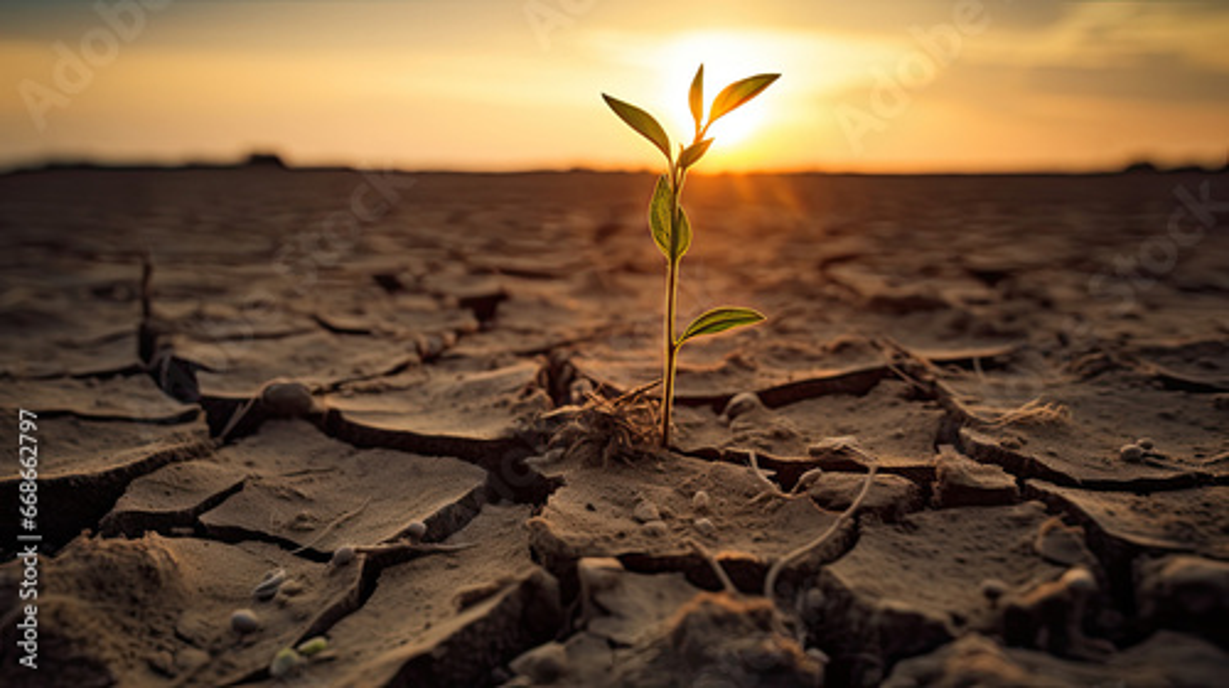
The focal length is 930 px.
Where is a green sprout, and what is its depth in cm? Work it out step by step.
Pixel: (677, 217)
Endpoints: (667, 443), (701, 65)
Size in pixels = sqrt((701 - 667)**2 + (443 - 65)**2) = 380 px
Physical size ~ 14.1 cm
Distance = focal length * physical size / size in pixels = 930 * 14.1 / 380 = 34.5 cm
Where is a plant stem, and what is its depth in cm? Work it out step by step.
Pixel: (669, 357)
Endpoints: (664, 448), (674, 261)
Size in pixels = sqrt((674 - 664)**2 + (448 - 261)**2) = 187 px
Physical size ~ 7.4 cm
Distance = focal length * physical size / size in pixels = 930 * 7.4 / 187 = 36.8 cm
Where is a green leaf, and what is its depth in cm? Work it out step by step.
Pixel: (718, 323)
Endpoints: (679, 337), (763, 315)
Size in pixels = sqrt((763 - 679)**2 + (337 - 315)**2) = 87 px
Physical size ~ 3.2 cm
Distance = focal length * physical size / size in pixels = 930 * 3.2 / 87 = 34.2 cm
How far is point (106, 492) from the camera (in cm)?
36.5
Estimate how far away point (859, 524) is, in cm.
31.2
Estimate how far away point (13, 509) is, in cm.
35.0
